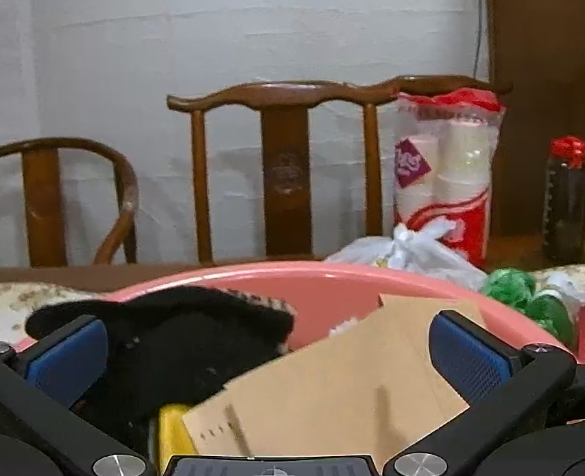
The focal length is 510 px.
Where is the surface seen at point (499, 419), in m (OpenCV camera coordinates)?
(0.033, 0.029, 0.074)

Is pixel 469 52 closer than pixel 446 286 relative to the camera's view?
No

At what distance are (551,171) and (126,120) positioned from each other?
1175 millimetres

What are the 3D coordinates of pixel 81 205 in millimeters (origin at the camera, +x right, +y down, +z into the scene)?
(-626, -91, 1437)

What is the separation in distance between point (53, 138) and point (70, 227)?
0.275m

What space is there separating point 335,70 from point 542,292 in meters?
1.151

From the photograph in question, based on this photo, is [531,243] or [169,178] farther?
[169,178]

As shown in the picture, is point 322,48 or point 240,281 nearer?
point 240,281

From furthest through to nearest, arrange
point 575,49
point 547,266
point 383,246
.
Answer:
point 575,49 → point 547,266 → point 383,246

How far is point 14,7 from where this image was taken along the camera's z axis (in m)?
1.282

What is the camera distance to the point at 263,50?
1.398 m

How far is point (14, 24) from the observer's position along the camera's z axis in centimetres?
130.0

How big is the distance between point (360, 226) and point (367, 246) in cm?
97.1

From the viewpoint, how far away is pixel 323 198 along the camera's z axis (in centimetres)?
157.0

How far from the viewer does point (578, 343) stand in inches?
16.36

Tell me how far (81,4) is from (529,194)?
1.481 meters

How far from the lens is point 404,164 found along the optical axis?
68.5cm

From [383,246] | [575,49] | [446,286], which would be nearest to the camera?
[446,286]

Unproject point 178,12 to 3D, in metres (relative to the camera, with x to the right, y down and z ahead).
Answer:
(-0.321, -0.637, 1.330)

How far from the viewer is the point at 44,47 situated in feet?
4.391

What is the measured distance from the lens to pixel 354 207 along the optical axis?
1582mm

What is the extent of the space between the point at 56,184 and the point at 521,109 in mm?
1424

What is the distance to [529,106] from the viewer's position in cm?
141.5
